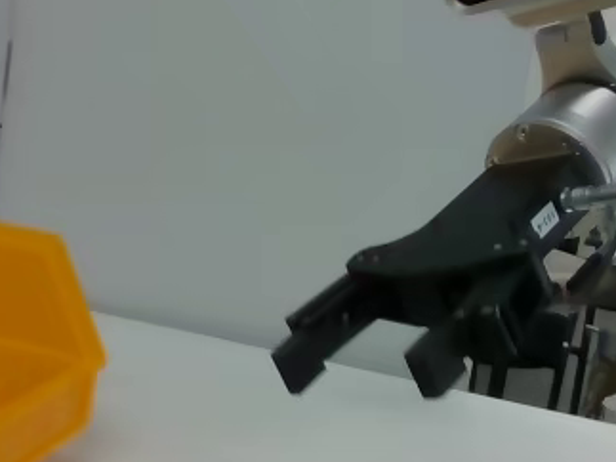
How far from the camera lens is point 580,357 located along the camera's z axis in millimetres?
2659

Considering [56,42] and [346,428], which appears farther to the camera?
[56,42]

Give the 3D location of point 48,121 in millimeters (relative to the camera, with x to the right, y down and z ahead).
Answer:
(-210, -89, 925)

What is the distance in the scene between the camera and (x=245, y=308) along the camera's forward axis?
92.0 centimetres

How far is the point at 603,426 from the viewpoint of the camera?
0.84 m

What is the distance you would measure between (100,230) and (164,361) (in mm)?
160

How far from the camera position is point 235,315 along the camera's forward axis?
923mm

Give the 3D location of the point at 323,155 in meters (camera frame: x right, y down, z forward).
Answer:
(0.012, -0.058, 0.892)

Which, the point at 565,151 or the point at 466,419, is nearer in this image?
the point at 565,151

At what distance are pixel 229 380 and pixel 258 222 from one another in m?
0.15

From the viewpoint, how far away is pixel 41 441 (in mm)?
542

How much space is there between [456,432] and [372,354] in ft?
0.49

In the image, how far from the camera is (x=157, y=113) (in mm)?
909

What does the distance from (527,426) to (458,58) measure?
268 mm

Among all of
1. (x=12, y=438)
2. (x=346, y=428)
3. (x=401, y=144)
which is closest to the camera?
(x=12, y=438)

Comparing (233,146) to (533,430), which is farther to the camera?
(233,146)

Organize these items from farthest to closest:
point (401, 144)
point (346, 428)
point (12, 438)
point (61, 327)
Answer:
point (401, 144) → point (346, 428) → point (61, 327) → point (12, 438)

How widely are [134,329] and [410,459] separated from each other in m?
0.27

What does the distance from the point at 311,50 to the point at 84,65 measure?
183mm

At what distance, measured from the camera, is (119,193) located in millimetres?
925

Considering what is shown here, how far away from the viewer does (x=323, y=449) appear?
2.293ft

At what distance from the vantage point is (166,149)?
91.2 cm

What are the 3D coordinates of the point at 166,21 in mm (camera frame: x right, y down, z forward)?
(-110, -163, 897)
